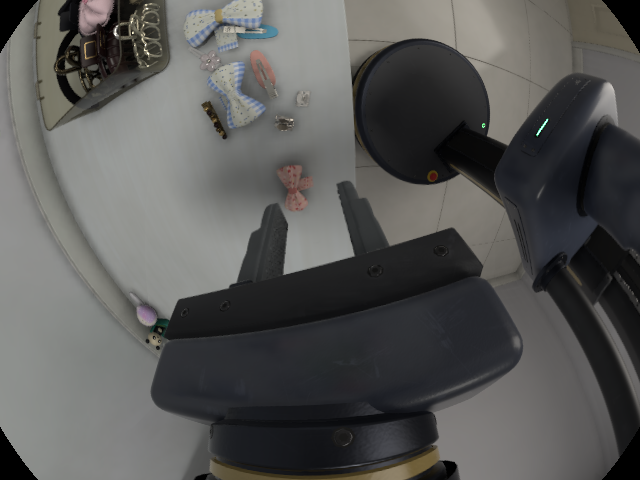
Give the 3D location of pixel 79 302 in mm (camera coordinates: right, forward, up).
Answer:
(-489, 249, -127)

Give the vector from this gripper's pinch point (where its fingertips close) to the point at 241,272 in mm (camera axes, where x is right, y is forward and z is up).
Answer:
(-31, -52, -40)

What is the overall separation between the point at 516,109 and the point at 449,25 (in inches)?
24.70

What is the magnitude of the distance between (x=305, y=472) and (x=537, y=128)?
32.4cm

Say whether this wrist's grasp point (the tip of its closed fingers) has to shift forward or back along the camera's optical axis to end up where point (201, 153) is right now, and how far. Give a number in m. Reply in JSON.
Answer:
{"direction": "forward", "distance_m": 0.074}

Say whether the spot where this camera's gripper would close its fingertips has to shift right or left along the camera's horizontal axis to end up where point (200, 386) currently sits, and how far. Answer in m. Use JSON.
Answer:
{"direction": "left", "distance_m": 0.026}

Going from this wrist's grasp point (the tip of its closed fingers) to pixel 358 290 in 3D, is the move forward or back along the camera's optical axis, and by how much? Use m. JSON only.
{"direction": "back", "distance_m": 0.095}

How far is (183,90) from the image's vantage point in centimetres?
17.8

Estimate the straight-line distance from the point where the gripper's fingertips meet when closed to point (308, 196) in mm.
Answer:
123

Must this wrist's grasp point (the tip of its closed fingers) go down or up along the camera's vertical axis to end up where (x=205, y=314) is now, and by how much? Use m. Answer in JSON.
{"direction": "down", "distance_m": 0.051}

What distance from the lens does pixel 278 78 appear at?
186 mm

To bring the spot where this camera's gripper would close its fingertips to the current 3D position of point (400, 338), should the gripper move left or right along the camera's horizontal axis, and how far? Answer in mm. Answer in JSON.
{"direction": "right", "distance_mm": 24}

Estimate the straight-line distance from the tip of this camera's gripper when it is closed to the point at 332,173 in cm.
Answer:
11.8

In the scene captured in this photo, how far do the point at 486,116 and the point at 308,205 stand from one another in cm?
88.2

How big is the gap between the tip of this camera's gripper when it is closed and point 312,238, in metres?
0.161

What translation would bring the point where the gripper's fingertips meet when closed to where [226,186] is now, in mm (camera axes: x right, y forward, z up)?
(-111, 103, 42)

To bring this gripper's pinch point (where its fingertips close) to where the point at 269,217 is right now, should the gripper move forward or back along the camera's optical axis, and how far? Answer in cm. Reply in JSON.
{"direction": "back", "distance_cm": 1.8}

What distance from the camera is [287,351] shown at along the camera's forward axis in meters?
0.049

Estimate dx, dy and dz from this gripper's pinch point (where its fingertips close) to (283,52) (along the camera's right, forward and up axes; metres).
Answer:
(-0.031, 0.015, 0.166)

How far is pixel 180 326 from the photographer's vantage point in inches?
2.64
